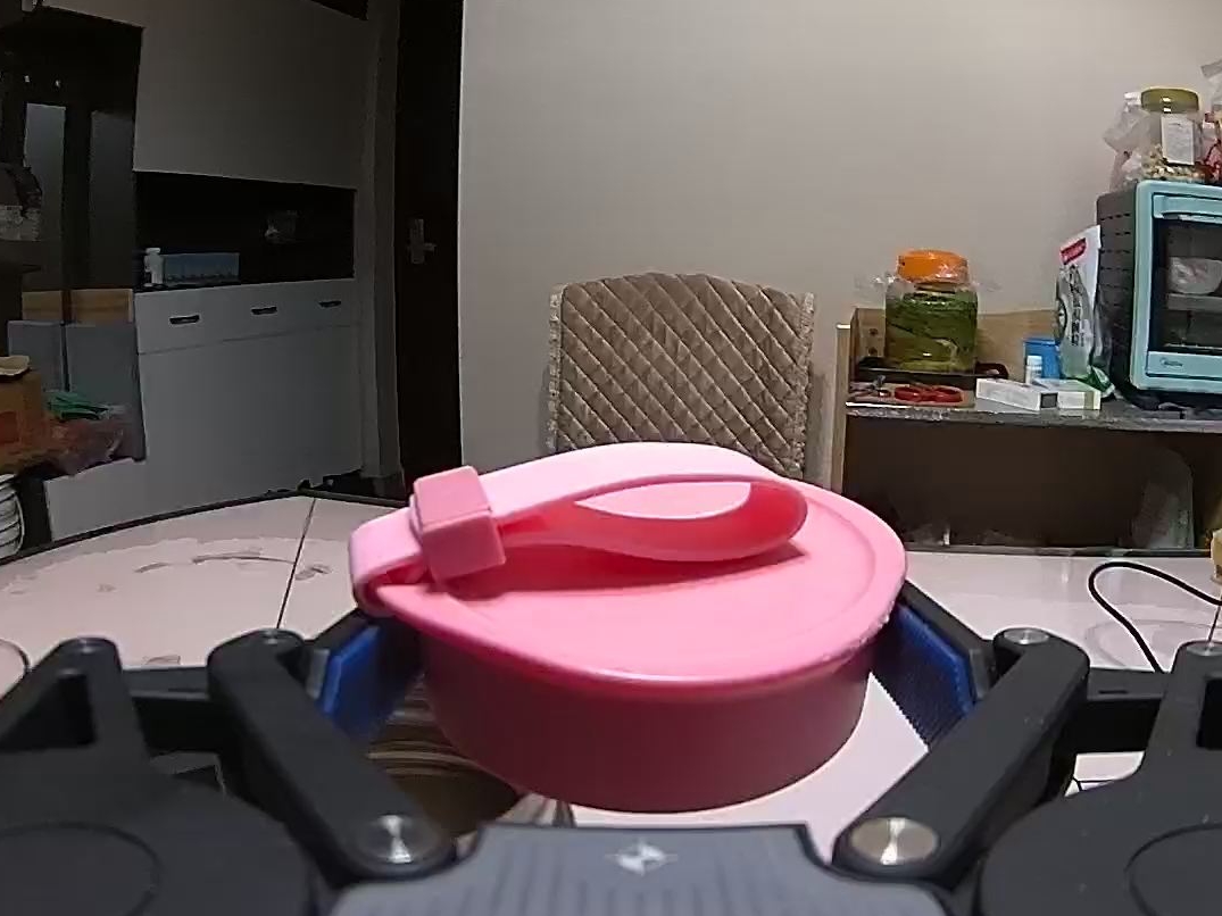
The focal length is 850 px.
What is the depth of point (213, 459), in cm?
235.7
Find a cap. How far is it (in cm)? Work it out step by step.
Position in the image: (665, 596)
Endpoints: (351, 555), (899, 582)
Apparent size = sqrt((899 - 351)**2 + (582 - 555)**2) = 549 px
Physical size ~ 8.2 cm
Depth = focal length * physical size / apparent size = 850 * 8.2 / 549 = 12.7 cm
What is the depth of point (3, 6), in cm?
163.0
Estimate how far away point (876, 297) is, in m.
1.32
